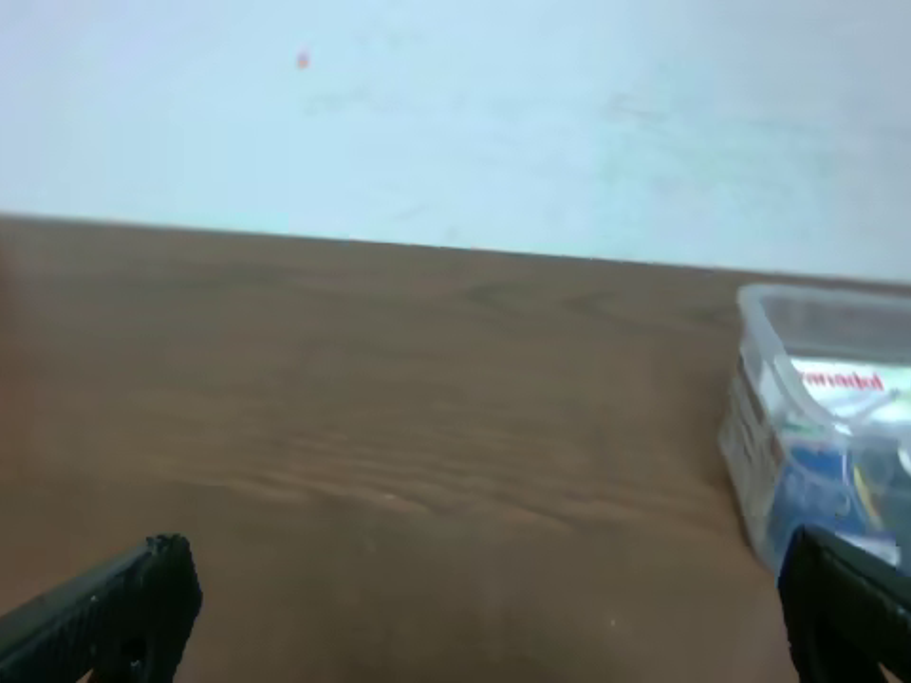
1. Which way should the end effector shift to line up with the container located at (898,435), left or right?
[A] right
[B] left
[A] right
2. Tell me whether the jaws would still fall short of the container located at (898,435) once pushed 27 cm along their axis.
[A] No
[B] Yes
[A] No
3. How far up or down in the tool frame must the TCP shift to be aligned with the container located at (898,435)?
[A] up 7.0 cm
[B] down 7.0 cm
[B] down 7.0 cm
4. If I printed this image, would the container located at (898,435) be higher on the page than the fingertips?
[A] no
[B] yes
[B] yes
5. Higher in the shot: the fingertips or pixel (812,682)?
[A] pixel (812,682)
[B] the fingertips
[B] the fingertips
